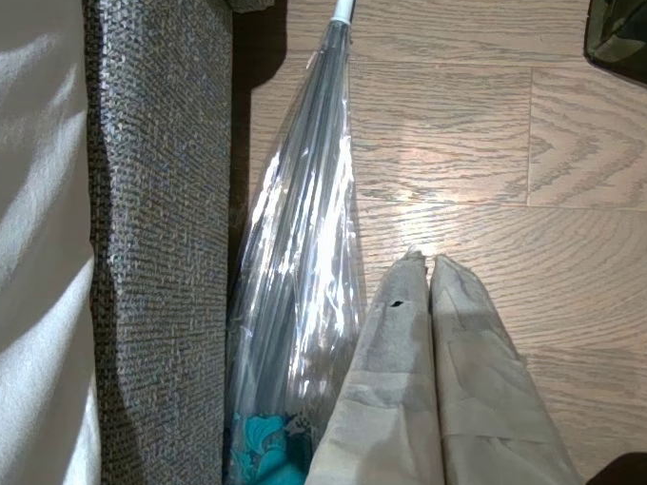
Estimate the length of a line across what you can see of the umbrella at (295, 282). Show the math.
True size ≈ 10.9 cm
Opposite edges: (238, 279), (359, 286)
Apparent size = √((359 − 238)² + (286 − 279)²) = 121 px
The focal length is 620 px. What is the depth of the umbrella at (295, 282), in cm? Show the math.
Depth = focal length × true size / apparent size = 620 × 10.9 / 121 = 55.9 cm
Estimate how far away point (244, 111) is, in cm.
59.5
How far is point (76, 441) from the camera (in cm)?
24.9
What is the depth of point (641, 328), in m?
0.589
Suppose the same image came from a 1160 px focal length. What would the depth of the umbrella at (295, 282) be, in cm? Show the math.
Depth = focal length × true size / apparent size = 1160 × 10.9 / 121 = 104.5 cm
